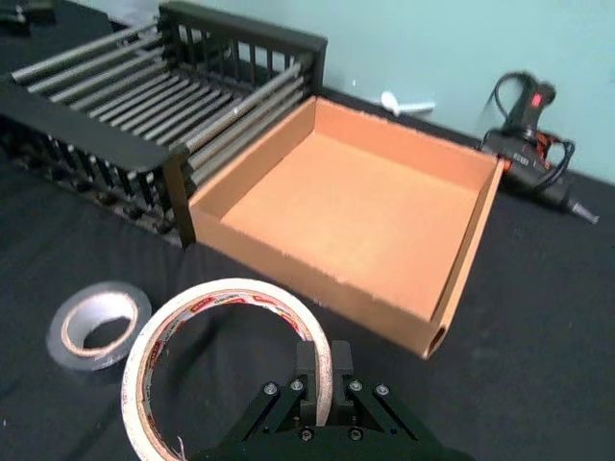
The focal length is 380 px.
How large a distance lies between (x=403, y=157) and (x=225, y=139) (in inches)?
7.30

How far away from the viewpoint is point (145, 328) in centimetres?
17.6

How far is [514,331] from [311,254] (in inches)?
6.21

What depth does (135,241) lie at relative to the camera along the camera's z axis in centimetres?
30.4

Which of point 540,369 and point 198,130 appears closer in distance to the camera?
point 540,369

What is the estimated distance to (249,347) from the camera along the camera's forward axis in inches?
9.75

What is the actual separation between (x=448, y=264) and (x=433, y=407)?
0.118 m

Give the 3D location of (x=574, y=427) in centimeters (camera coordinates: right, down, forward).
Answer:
(15.8, 11.5, 22.4)

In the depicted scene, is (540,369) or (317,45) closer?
(540,369)

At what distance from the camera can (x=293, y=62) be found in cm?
37.1

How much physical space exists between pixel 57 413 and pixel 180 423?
70mm

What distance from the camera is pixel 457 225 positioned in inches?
13.24

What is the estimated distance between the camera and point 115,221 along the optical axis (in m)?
0.318

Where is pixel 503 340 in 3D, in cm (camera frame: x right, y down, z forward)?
(13.4, 7.3, 26.1)

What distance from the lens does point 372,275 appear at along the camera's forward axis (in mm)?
293

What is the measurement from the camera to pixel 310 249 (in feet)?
1.008

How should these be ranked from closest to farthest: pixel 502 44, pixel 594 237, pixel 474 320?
pixel 474 320
pixel 594 237
pixel 502 44

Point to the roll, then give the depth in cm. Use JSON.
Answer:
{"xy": [227, 363], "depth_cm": 23.9}
